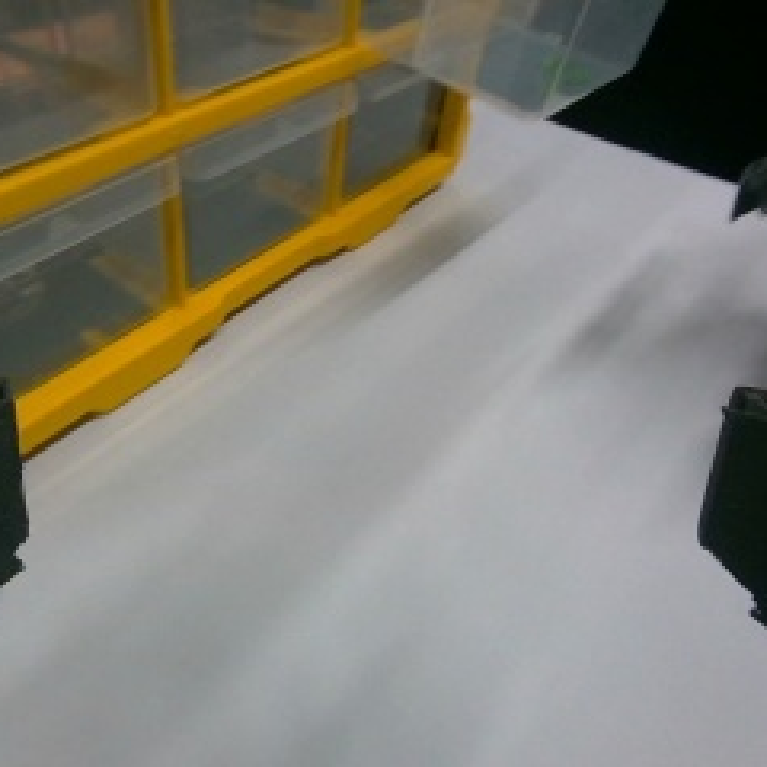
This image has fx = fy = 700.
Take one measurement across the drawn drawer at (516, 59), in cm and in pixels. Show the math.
True span: about 12.3 cm
Edges: (397, 59), (637, 59)
Span in the image = 637 - 397 = 240 px
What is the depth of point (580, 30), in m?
0.285
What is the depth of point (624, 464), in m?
0.318
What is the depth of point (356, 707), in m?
0.233
